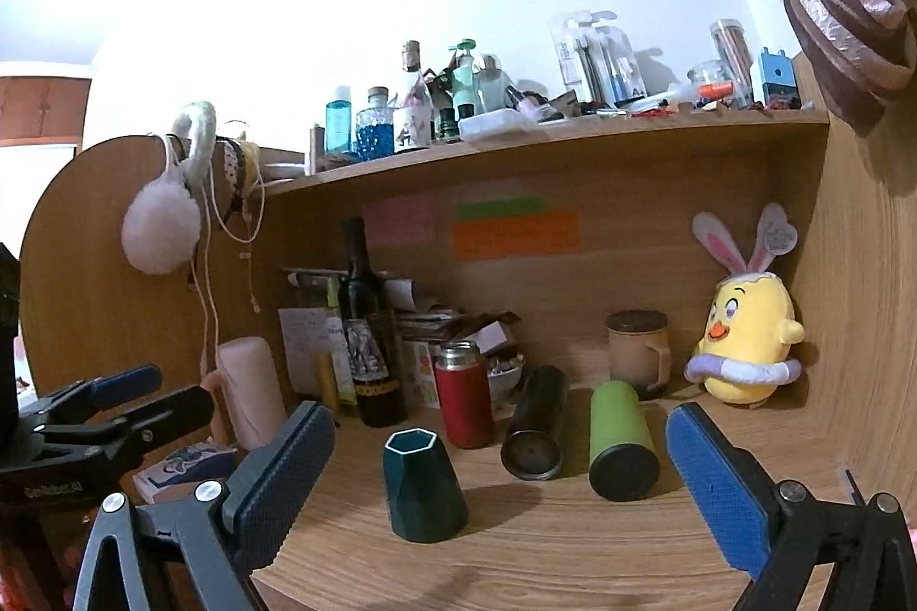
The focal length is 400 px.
(1) Suppose scene points in front of the lens get negative z values. Which object's z is the maximum of the two, the red flask located at (x=461, y=372) or the dark teal faceted cup located at (x=422, y=487)?
Options: the dark teal faceted cup | the red flask
Solution: the dark teal faceted cup
(2) If this photo were placed immediately to the left of another photo, would the plush chick located at (x=753, y=328) be closer to the join than to this photo's outer edge?
Options: no | yes
Solution: yes
(3) Using a heat-style depth colormap where near is light and far is dark, would the red flask located at (x=461, y=372) or the dark teal faceted cup located at (x=422, y=487) be the darker patch? Answer the red flask located at (x=461, y=372) or the dark teal faceted cup located at (x=422, y=487).
Options: the dark teal faceted cup | the red flask
Solution: the red flask
(4) Imagine showing someone this image flipped left-to-right; which object would they see farther left, the plush chick located at (x=753, y=328) or the dark teal faceted cup located at (x=422, y=487)?
Options: the plush chick | the dark teal faceted cup
Solution: the plush chick
